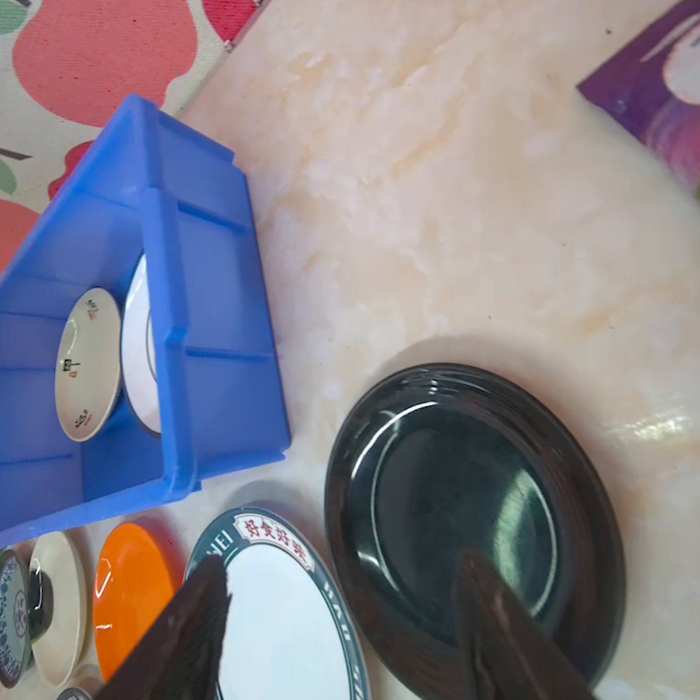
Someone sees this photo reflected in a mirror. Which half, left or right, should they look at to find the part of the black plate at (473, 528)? left
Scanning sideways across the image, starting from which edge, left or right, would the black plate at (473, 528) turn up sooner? right
